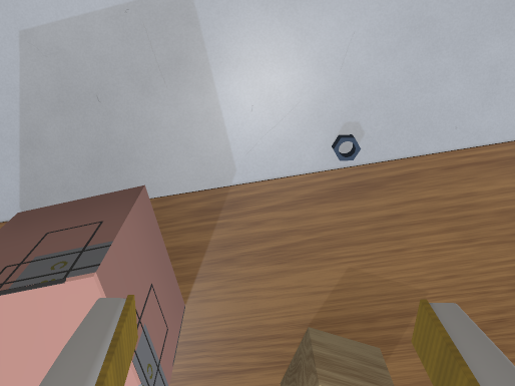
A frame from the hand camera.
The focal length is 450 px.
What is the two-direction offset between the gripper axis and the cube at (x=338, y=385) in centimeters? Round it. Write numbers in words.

Right by three centimetres and down by eight centimetres.

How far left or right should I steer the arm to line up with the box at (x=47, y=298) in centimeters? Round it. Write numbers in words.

Left by seven centimetres.

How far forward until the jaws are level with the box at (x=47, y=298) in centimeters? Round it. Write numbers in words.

Three centimetres.

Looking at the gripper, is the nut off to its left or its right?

Right.

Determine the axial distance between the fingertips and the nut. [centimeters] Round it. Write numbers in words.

Nine centimetres.

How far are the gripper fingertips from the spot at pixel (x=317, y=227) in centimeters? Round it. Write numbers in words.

Ten centimetres.

